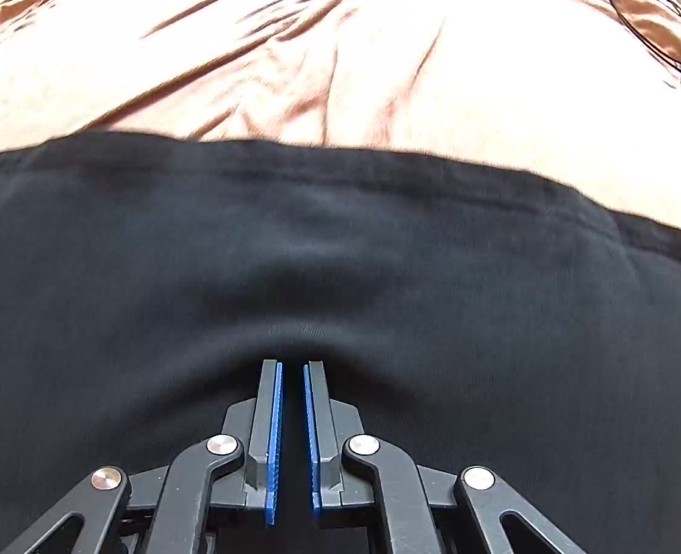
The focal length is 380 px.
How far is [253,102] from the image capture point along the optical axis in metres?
0.18

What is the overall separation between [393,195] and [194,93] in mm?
131

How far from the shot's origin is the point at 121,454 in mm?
104

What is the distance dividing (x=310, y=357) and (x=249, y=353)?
19 millimetres

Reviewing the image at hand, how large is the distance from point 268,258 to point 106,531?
100mm

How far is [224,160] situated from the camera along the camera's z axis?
0.503 ft

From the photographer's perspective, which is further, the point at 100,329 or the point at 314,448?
the point at 100,329

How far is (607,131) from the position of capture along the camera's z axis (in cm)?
18.4

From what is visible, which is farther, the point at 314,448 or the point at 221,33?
the point at 221,33

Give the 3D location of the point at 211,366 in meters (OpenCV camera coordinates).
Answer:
(-0.041, 0.029, 0.117)

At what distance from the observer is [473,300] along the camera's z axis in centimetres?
13.0

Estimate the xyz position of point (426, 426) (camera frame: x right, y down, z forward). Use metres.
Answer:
(0.028, 0.046, 0.114)

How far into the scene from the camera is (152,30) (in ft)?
0.73

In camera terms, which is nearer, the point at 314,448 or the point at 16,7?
the point at 314,448

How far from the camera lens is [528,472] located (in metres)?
0.11

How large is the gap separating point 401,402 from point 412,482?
48 mm

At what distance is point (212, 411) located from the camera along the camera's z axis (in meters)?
0.11
